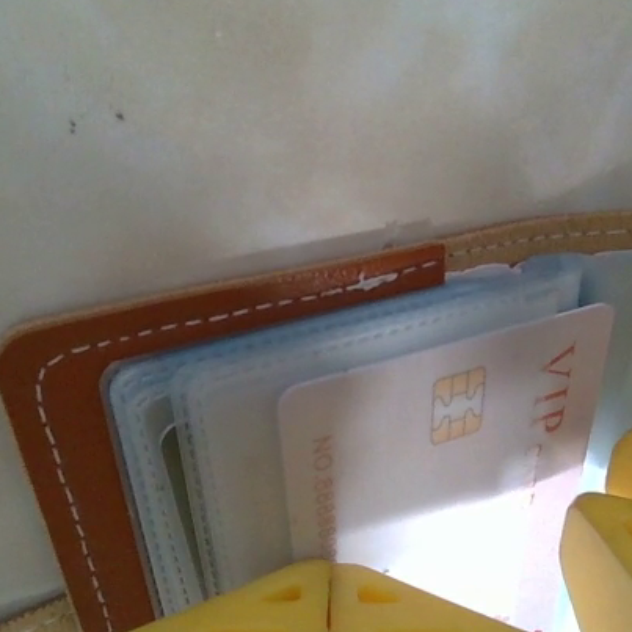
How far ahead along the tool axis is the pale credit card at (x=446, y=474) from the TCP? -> For the fingertips to be even with the pale credit card at (x=446, y=474), the arm must advance 0.6 cm.
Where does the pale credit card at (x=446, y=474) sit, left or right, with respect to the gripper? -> In this image, the pale credit card at (x=446, y=474) sits on the gripper's right.
